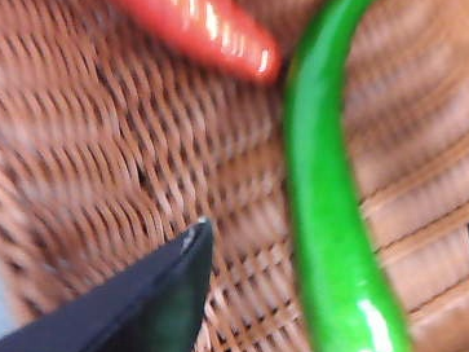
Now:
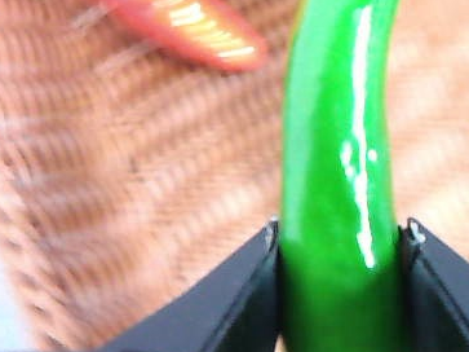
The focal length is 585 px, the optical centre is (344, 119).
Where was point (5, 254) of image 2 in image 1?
[2, 274]
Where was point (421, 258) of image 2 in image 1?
on the gripper
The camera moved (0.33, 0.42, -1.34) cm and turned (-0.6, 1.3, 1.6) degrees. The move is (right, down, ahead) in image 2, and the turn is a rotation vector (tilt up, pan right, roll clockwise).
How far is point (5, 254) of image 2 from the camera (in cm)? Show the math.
Match in image 1: (2, 274)
Lens distortion: small
With the camera's turn undone = (2, 274) rotated by (0.6, -1.3, -1.6) degrees = (-11, 279)
Disparity in y = 279 - 254 = 25 px
Pixels from centre = 279 - 119 = 160 px
Depth = (focal length · move down - pixels from centre · move ahead) / disparity = (585 · 0.42 - 160 · (-1.34)) / 25 = (245.7 - (-214.4)) / 25 = 460.1 / 25 = 18.4 cm
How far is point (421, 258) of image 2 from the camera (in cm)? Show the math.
Match in image 1: it moves with the camera, so can't triangulate
Estimated depth ≈ 10.8 cm
